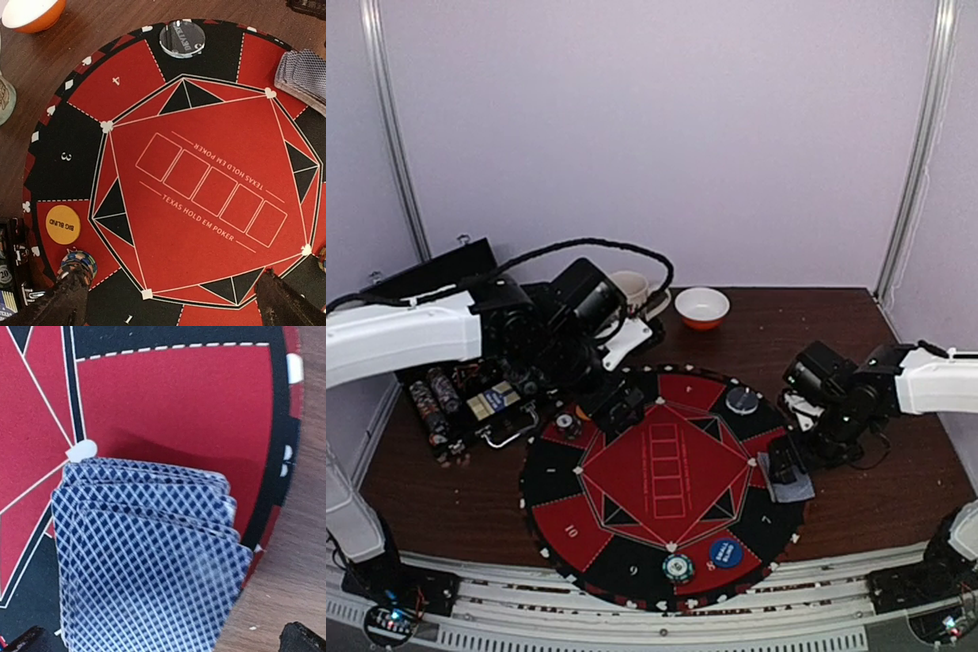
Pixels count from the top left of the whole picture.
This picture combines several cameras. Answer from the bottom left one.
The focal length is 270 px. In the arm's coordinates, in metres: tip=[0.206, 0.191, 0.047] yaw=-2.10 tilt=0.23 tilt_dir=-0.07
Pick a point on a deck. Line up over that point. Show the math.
Deck: at (142, 582)
Where the gripper would land: (168, 630)
Error right in the image: about -0.010 m
Error up in the image: about 0.022 m
Image right, in the arm's axes = (cos(yaw), sin(yaw)) = (cos(-2.10), sin(-2.10)) = (-0.505, -0.863)
Image up, in the arm's axes = (-sin(yaw), cos(yaw)) = (0.863, -0.505)
Move = error right * image right + error up * image up = -0.010 * (-0.505, -0.863) + 0.022 * (0.863, -0.505) = (0.024, -0.002) m
Target = tip + move = (0.206, 0.191) + (0.024, -0.002) = (0.230, 0.189) m
Distance to move = sqrt(0.024^2 + (-0.002)^2) = 0.024 m
Lined up to begin with (within 0.02 m)? 0.024 >= 0.02, so no
